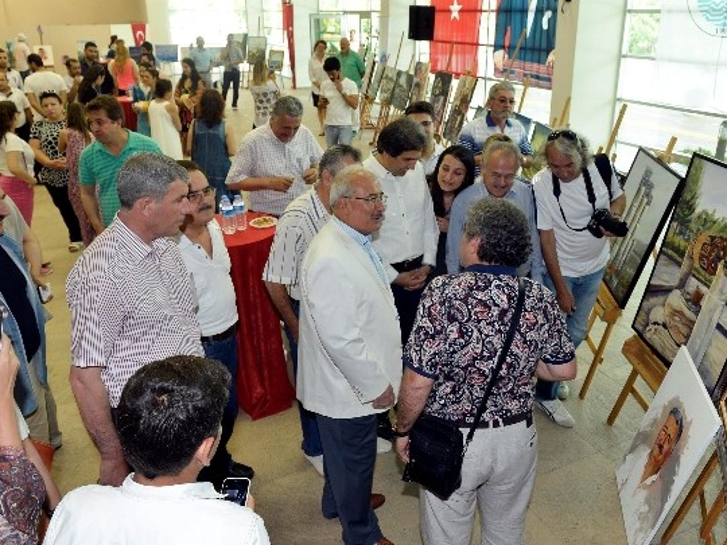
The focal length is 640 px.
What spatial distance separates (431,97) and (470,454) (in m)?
7.77

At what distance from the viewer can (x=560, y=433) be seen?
3627mm

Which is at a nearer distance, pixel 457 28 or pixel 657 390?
pixel 657 390

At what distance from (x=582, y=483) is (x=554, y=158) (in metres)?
1.71

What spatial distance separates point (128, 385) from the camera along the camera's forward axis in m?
1.34

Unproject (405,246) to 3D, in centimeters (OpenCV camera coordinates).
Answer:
(23, -14, 346)

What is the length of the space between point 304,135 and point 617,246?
218 centimetres

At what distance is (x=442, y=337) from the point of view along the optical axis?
1.89 meters

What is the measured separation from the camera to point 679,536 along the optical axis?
9.38ft

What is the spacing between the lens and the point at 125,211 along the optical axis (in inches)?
81.6

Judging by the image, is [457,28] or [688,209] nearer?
[688,209]

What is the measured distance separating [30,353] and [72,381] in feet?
3.65

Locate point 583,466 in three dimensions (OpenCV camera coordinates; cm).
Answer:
(117, 103, 335)

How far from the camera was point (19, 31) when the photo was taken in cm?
1734

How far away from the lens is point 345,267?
220 centimetres

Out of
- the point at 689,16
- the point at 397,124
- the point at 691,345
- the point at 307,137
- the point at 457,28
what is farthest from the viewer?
the point at 457,28

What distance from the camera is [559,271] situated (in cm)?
345

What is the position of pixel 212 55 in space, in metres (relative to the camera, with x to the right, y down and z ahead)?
(-3.97, -5.69, 16.87)

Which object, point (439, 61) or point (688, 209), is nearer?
point (688, 209)

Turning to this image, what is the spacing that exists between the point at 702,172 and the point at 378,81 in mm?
9891

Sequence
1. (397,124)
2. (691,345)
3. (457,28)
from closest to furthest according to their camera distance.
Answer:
1. (691,345)
2. (397,124)
3. (457,28)

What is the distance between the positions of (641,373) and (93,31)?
17247mm

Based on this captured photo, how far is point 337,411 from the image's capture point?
2429 mm
